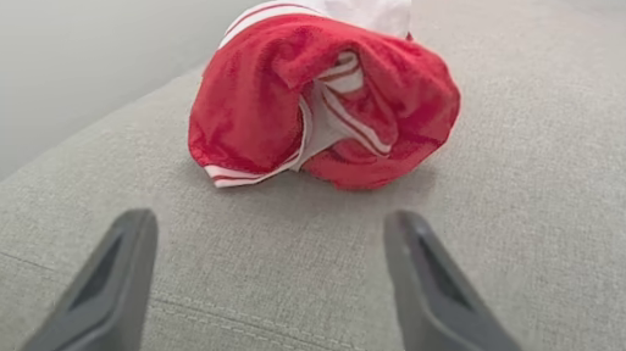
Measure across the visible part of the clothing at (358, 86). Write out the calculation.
True span ≈ 14.2 cm
Edges: (200, 86), (454, 86)
Span in the image = 454 - 200 = 254 px
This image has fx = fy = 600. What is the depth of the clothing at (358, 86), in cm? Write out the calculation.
Distance = focal length * true span / span in the image = 600 * 14.2 / 254 = 33.5 cm
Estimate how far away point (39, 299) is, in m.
0.335
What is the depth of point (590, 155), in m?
0.390
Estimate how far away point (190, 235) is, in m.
0.334
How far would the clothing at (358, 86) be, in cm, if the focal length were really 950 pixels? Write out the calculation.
Distance = focal length * true span / span in the image = 950 * 14.2 / 254 = 53.1 cm
